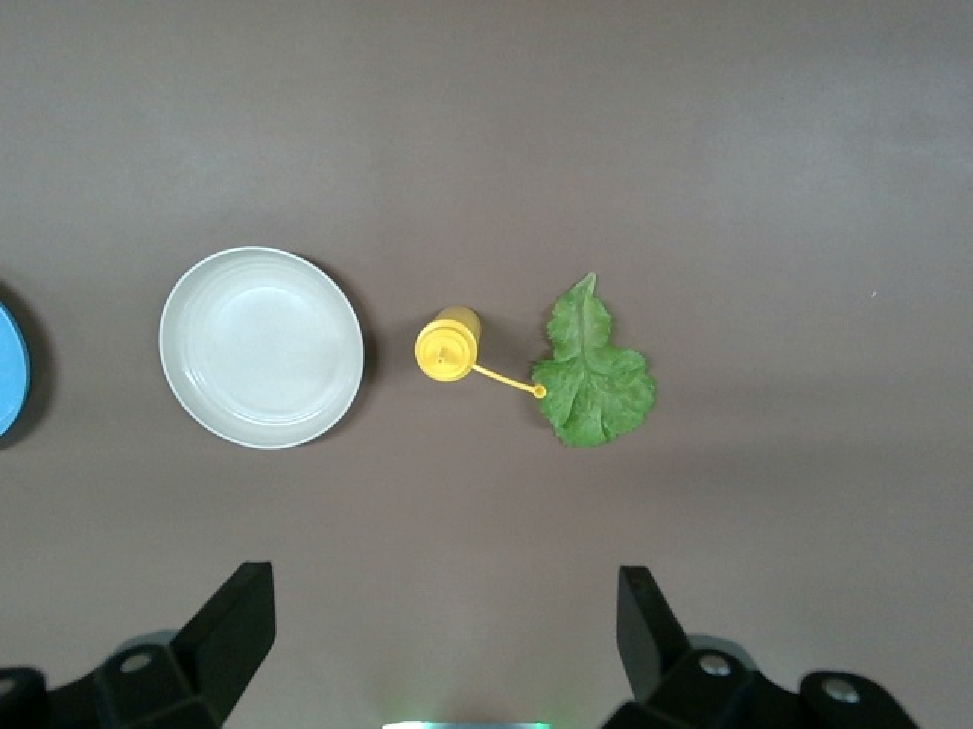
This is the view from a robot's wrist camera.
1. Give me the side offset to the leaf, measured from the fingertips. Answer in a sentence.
Laterally, the leaf lies away from the gripper tips by 12.2 cm to the right.
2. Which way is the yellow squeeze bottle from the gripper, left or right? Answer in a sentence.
To reach the yellow squeeze bottle, the hand has to go left.
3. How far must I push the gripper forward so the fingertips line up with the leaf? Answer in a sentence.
The along-axis distance from the fingertips to the leaf works out to 41.3 cm.
